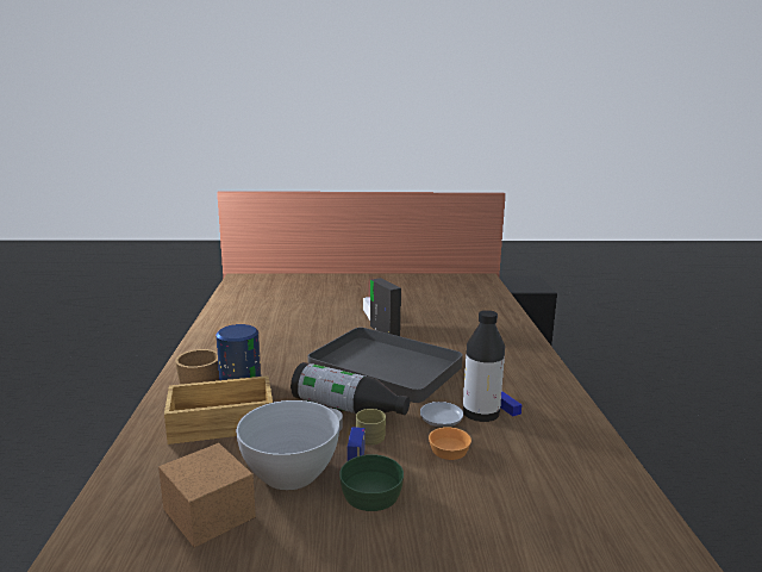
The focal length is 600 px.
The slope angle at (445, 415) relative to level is 2°.
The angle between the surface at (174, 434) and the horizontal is 90°.
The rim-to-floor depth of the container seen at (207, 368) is 0.038 metres.
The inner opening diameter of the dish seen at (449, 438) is 0.061 metres.
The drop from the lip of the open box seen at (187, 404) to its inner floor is 0.046 metres.
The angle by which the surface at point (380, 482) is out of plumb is 90°.
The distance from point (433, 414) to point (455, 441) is 0.089 metres.
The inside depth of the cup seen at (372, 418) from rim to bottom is 0.031 metres.
